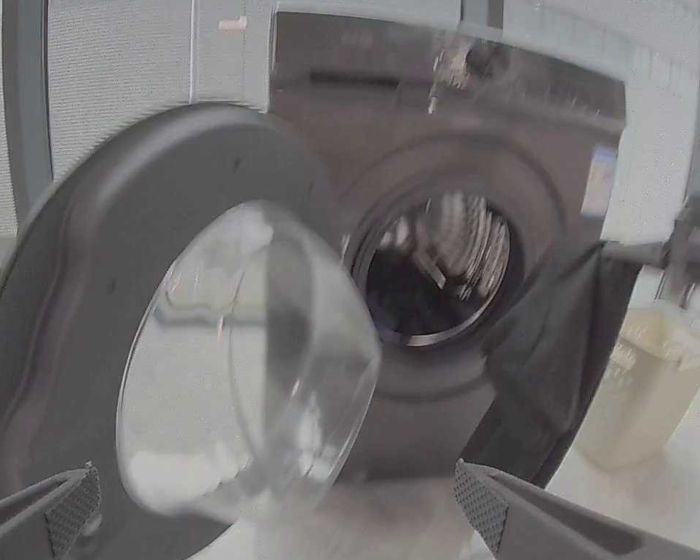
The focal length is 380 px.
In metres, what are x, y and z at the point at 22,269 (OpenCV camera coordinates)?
(-0.161, -0.006, 0.144)

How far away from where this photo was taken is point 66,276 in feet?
0.523

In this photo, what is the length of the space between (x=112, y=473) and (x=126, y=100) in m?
1.207

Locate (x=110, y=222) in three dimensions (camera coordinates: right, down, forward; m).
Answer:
(-0.124, -0.031, 0.172)

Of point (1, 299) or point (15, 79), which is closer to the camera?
point (1, 299)

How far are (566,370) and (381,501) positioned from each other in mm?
503

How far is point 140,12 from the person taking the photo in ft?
2.985

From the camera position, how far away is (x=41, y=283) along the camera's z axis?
0.500ft

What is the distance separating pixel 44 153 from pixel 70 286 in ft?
4.064

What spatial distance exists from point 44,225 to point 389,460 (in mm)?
753

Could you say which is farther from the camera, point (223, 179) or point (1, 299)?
point (223, 179)

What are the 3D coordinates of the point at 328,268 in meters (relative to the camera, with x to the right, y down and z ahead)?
(-0.022, -0.012, 0.390)

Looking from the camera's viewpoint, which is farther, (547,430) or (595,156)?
(595,156)

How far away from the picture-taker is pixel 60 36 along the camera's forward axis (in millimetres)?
862

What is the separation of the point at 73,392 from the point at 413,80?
1.660 feet

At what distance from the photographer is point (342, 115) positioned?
18.84 inches

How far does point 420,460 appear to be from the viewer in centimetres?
75.9

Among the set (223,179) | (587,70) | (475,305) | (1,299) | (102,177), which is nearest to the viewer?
(1,299)

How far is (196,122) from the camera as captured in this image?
21.9 centimetres

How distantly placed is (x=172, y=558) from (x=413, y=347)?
0.524 metres

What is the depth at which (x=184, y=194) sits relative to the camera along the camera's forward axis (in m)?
0.219

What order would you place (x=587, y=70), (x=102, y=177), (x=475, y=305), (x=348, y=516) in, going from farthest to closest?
(x=475, y=305)
(x=348, y=516)
(x=587, y=70)
(x=102, y=177)

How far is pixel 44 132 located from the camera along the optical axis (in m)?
0.935
